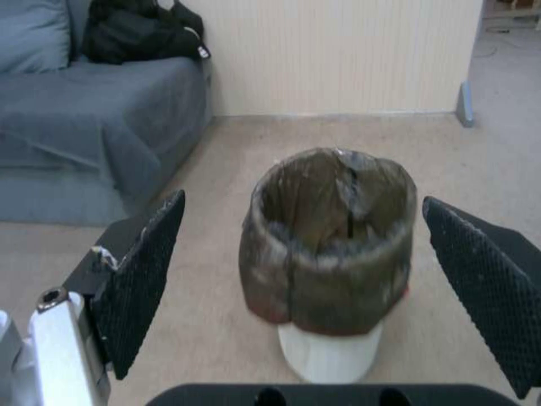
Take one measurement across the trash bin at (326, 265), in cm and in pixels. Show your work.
Real size ≈ 24.3 cm
Edge pixels: (238, 257), (410, 273)
Size in pixels = √((410 - 238)² + (273 - 257)²) = 173 px
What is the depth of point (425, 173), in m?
0.939
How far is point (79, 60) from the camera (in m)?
1.218
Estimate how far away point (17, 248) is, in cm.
83.2
